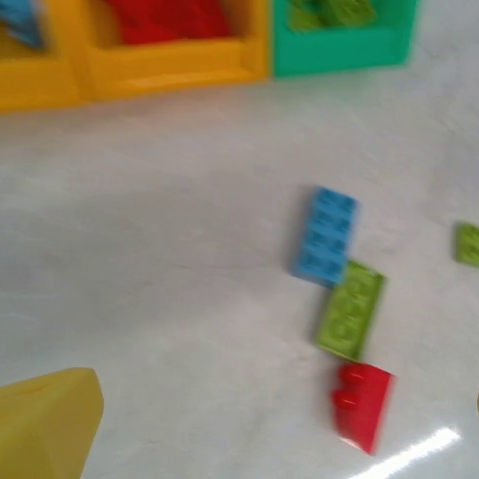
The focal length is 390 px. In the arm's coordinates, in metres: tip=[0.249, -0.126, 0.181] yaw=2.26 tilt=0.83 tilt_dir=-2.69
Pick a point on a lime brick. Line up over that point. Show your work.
Lime brick: pixel (351, 309)
Where the gripper would land: (222, 385)
Gap right in the image ≈ 0.084 m
Gap up in the image ≈ 0.047 m
Image right, in the arm's axes = (cos(yaw), sin(yaw)) = (cos(2.26), sin(2.26)) = (-0.636, 0.772)
Image up, in the arm's axes = (-sin(yaw), cos(yaw)) = (-0.772, -0.636)
Move = gap right · image right + gap up · image up = 0.084 · (-0.636, 0.772) + 0.047 · (-0.772, -0.636) = (-0.090, 0.035) m
Goal = tip + move = (0.249, -0.126) + (-0.090, 0.035) = (0.159, -0.091) m
Distance to move = √((-0.090)² + 0.035²) = 0.097 m
Lined up before the move (within 0.02 m)? 0.097 ≥ 0.02, so no
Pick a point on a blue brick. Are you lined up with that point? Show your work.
Blue brick: pixel (326, 235)
Where the gripper would land: (222, 385)
Gap right in the image ≈ 0.064 m
Gap up in the image ≈ 0.095 m
Image right, in the arm's axes = (cos(yaw), sin(yaw)) = (cos(2.26), sin(2.26)) = (-0.636, 0.772)
Image up, in the arm's axes = (-sin(yaw), cos(yaw)) = (-0.772, -0.636)
Move = gap right · image right + gap up · image up = 0.064 · (-0.636, 0.772) + 0.095 · (-0.772, -0.636) = (-0.114, -0.011) m
Goal = tip + move = (0.249, -0.126) + (-0.114, -0.011) = (0.135, -0.137) m
Distance to move = √((-0.114)² + (-0.011)²) = 0.115 m
Lined up (within 0.02 m)? 0.115 ≥ 0.02, so no
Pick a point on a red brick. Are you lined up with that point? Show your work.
Red brick: pixel (361, 404)
Where the gripper would land: (222, 385)
Gap right in the image ≈ 0.079 m
Gap up in the image ≈ -0.012 m
Image right, in the arm's axes = (cos(yaw), sin(yaw)) = (cos(2.26), sin(2.26)) = (-0.636, 0.772)
Image up, in the arm's axes = (-sin(yaw), cos(yaw)) = (-0.772, -0.636)
Move = gap right · image right + gap up · image up = 0.079 · (-0.636, 0.772) + (-0.012) · (-0.772, -0.636) = (-0.041, 0.069) m
Goal = tip + move = (0.249, -0.126) + (-0.041, 0.069) = (0.208, -0.057) m
Distance to move = √((-0.041)² + 0.069²) = 0.080 m
Lined up (within 0.02 m)? 0.080 ≥ 0.02, so no
